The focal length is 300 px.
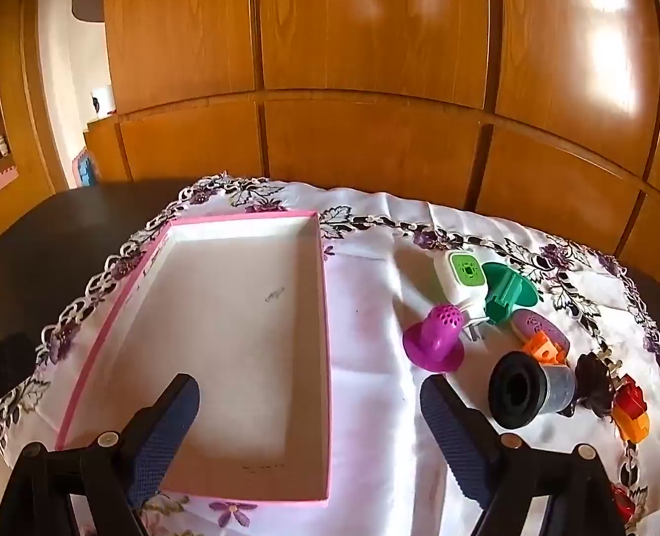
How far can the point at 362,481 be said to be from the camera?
0.511ft

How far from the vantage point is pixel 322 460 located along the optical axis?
16.4 centimetres

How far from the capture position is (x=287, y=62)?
16.53 inches

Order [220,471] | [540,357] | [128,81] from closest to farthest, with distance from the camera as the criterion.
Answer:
[220,471], [540,357], [128,81]

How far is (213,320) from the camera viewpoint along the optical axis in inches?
10.06

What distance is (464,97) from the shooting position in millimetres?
394

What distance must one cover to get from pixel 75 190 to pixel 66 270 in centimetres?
49.6

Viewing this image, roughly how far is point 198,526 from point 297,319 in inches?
7.28

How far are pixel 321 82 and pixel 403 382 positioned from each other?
0.45m

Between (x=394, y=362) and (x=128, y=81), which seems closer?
(x=394, y=362)

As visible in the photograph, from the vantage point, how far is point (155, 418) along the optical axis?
73 millimetres

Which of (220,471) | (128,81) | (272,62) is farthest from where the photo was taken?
(128,81)

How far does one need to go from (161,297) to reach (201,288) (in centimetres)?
4.5

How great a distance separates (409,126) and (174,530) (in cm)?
56.3

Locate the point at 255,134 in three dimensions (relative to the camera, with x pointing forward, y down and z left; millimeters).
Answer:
(515, -250, 134)

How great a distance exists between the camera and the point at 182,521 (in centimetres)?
12.1

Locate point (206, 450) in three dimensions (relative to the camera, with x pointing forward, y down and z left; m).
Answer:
(0.164, 0.121, 0.081)

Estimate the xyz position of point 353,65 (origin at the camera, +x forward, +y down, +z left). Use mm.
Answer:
(405, -323, -42)

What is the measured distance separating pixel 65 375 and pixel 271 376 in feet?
0.68

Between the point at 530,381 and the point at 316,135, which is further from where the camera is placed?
the point at 316,135

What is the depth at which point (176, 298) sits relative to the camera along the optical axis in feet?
0.90

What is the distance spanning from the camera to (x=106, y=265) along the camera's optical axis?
12.86 inches

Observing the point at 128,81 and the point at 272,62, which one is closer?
the point at 272,62
